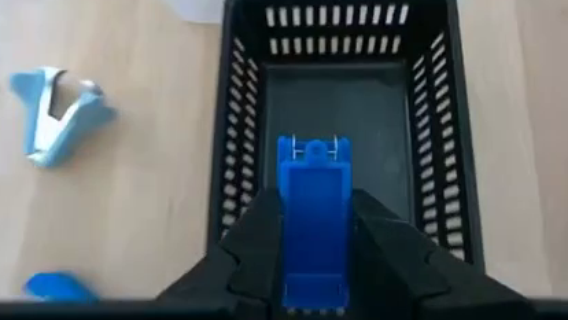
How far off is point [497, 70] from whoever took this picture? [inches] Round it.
About 10 inches.

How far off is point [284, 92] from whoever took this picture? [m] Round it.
Estimated at 0.26 metres.

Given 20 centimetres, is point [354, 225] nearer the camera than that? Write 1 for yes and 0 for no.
1

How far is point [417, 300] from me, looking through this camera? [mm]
The depth is 62 millimetres.

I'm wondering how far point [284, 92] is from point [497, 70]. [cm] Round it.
Straight line: 12 centimetres.

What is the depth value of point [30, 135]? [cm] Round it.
Roughly 25 centimetres.

